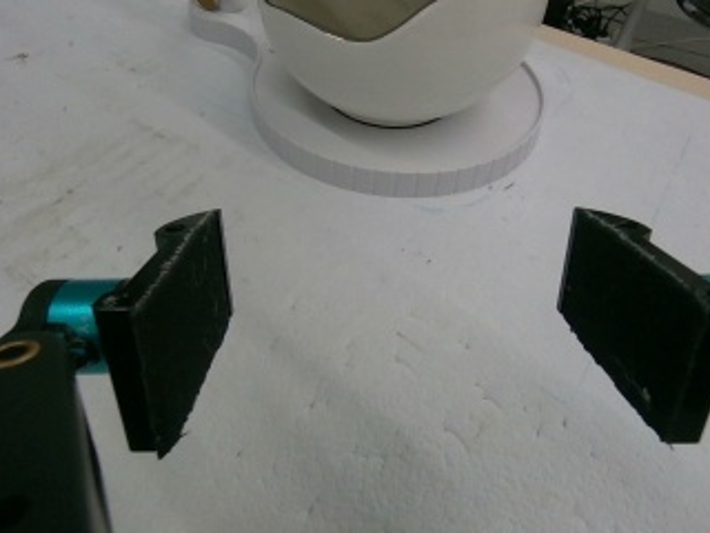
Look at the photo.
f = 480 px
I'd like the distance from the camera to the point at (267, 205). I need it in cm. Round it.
Approximately 23 cm.
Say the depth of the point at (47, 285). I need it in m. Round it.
Approximately 0.08 m.
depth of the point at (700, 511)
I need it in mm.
Approximately 149 mm.
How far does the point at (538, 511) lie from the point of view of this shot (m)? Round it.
Approximately 0.15 m.
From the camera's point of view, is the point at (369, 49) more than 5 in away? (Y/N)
Y.
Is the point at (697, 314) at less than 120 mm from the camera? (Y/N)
Y.
